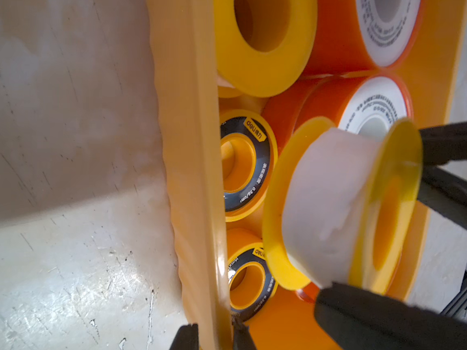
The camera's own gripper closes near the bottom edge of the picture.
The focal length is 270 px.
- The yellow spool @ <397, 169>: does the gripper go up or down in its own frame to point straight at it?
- up
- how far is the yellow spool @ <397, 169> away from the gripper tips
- 8.2 cm
